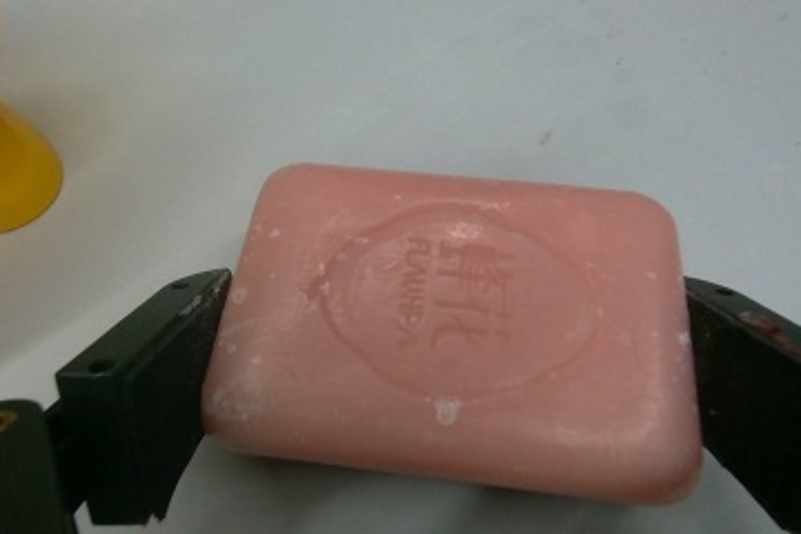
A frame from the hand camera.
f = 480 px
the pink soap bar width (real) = 2.6 inches
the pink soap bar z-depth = 2.6 inches
